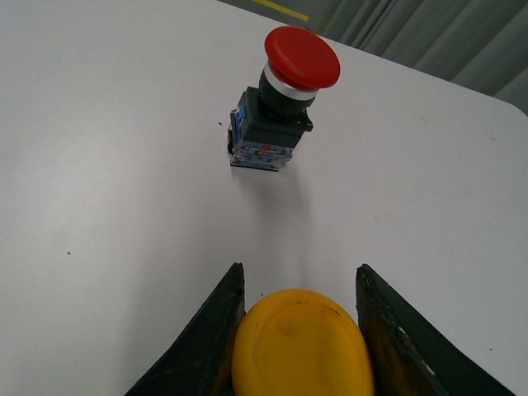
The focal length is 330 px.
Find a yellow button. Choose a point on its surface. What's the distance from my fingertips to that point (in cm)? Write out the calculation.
Where the fingertips would meet: pixel (290, 275), depth ≈ 10.0 cm
Yellow button: pixel (299, 346), depth ≈ 7.6 cm
Ahead = object depth − fingertip depth = 7.6 − 10.0 = -2.4 cm
Right of the fingertips ≈ 0.0 cm
Down from the fingertips ≈ 1.1 cm
Total distance = √(ahead² + right² + down²) = √((-2.4)² + 0.0² + 1.1²) = 2.6 cm
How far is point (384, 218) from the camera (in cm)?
22.1
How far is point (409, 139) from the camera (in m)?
0.280
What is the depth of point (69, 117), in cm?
17.2
